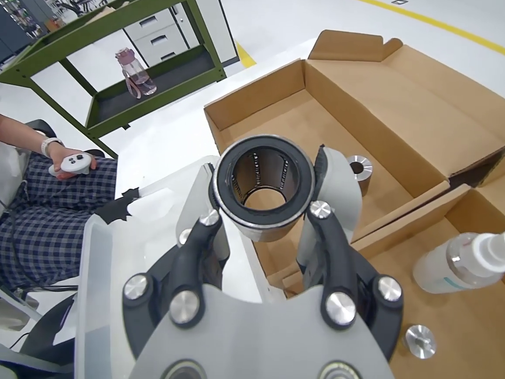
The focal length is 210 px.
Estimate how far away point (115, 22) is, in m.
0.682
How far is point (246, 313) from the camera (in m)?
0.057
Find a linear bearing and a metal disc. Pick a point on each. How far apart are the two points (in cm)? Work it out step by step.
Linear bearing: pixel (265, 199), depth ~ 31.1 cm
Metal disc: pixel (419, 340), depth ~ 15.7 cm
Offset across the image ~ 16.2 cm
Depth offset = 31.1 - 15.7 = 15.4 cm
Distance = sqrt(offset across the image**2 + depth offset**2) = sqrt(16.2**2 + 15.4**2) = 22.4 cm
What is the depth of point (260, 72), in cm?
52.6
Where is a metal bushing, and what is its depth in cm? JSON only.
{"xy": [361, 169], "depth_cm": 26.0}
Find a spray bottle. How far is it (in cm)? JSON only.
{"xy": [462, 262], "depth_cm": 13.5}
